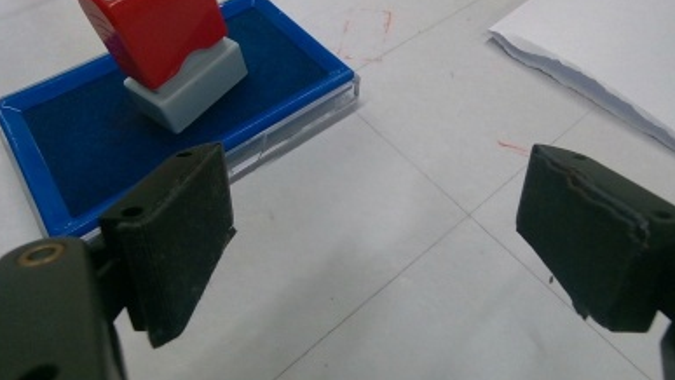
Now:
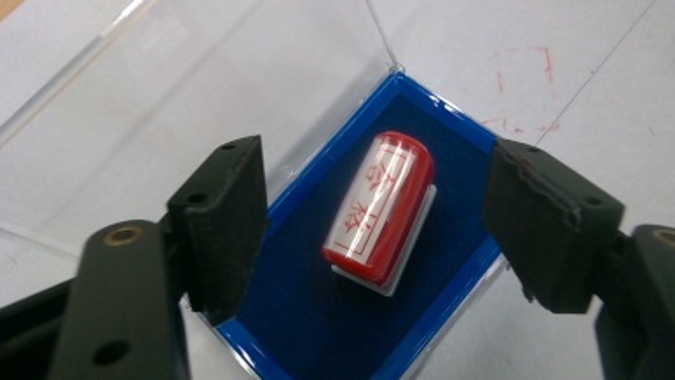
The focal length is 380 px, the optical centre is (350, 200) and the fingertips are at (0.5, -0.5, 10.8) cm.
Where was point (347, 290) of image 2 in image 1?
[142, 124]
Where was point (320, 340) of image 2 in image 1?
[96, 157]
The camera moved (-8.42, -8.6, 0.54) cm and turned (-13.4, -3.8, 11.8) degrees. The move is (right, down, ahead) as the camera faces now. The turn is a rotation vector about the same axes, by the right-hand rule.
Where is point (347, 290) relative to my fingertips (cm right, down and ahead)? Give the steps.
Match in image 1: (142, 124)
Lens distortion: small
Without the rotation = (142, 124) rotated by (13.4, 3.8, -11.8) degrees = (141, 75)
Disparity in y = 75 - 290 = -215 px
Pixels from centre = 75 - 200 = -125 px
Depth = (focal length * move down - pixels from centre * move ahead) / disparity = (380 * (-8.6) - (-125) * 0.54) / (-215) = (-3268 - (-67.5)) / (-215) = -3200.5 / (-215) = 14.9 cm
Right of the camera = (x - centre x) * depth / focal length = (347 - 350) * 14.9 / 380 = -0.1 cm
Down from the camera = (y - centre y) * depth / focal length = (290 - 200) * 14.9 / 380 = 3.5 cm
Offset = (right, down, depth) - fingertips = (-0.1, 3.5, 14.9) - (0.5, -0.5, 10.8) = (-0.6, 4.0, 4.1) cm
Between the fingers? no
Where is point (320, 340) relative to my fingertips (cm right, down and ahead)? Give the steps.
Match in image 1: (96, 157)
Lens distortion: small
Without the rotation = (96, 157) rotated by (13.4, 3.8, -11.8) degrees = (110, 119)
Disparity in y = 119 - 340 = -221 px
Pixels from centre = 119 - 200 = -81 px
Depth = (focal length * move down - pixels from centre * move ahead) / disparity = (380 * (-8.6) - (-81) * 0.54) / (-221) = (-3268 - (-43.74)) / (-221) = -3224.26 / (-221) = 14.6 cm
Right of the camera = (x - centre x) * depth / focal length = (320 - 350) * 14.6 / 380 = -1.2 cm
Down from the camera = (y - centre y) * depth / focal length = (340 - 200) * 14.6 / 380 = 5.4 cm
Offset = (right, down, depth) - fingertips = (-1.2, 5.4, 14.6) - (0.5, -0.5, 10.8) = (-1.7, 5.9, 3.8) cm
Between the fingers? no
